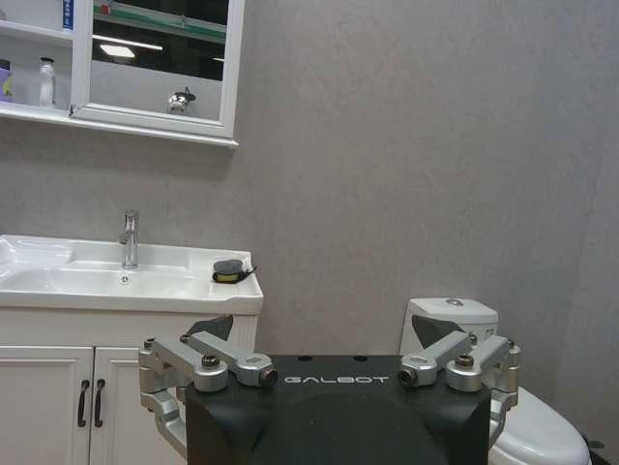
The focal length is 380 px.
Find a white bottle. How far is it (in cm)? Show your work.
Position in the image: (48, 75)
Opposite edges: (47, 58), (47, 107)
Apparent size = 107 − 58 = 49 px
True size ≈ 14.0 cm
Depth = focal length × true size ÷ apparent size = 380 × 14.0 ÷ 49 = 108.6 cm
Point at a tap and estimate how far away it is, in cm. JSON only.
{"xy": [128, 237], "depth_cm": 115.4}
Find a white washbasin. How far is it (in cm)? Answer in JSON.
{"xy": [45, 271], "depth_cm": 112.6}
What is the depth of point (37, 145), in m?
1.193
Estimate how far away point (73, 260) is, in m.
1.226
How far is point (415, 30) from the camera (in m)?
1.415
